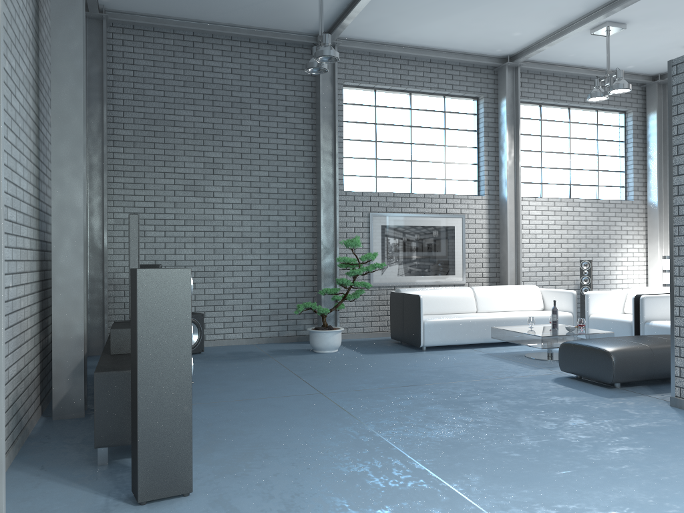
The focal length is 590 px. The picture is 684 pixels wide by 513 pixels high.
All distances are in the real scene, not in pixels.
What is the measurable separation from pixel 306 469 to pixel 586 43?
24.1 ft

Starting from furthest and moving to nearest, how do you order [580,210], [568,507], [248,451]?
1. [580,210]
2. [248,451]
3. [568,507]

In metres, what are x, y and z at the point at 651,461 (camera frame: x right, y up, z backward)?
(1.64, -1.08, -3.13)

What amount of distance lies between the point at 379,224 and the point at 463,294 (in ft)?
4.87

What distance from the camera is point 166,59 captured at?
23.9 ft

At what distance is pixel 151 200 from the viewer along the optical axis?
7.22 m

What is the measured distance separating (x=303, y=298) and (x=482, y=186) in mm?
3197

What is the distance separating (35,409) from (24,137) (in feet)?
5.87

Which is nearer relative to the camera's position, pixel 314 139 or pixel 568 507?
pixel 568 507

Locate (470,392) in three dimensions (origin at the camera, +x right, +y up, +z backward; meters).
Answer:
(1.04, -1.10, -4.78)

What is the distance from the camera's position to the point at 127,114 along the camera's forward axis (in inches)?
281

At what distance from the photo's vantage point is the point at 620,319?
6.87 meters

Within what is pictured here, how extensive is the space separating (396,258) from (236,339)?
8.04 ft

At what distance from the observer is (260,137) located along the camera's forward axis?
766 cm

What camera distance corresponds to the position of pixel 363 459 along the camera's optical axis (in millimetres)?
3197

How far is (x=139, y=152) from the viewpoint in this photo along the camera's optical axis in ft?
23.6

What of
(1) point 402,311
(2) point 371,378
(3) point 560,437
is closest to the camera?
(3) point 560,437

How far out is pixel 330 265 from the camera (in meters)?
7.74

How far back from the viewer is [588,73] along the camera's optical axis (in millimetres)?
9115

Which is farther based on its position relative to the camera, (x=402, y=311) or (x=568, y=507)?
(x=402, y=311)

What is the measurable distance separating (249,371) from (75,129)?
2.77 meters

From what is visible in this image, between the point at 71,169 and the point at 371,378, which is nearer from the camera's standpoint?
the point at 71,169

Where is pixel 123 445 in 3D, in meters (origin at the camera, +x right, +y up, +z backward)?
(-1.27, -1.11, -3.46)
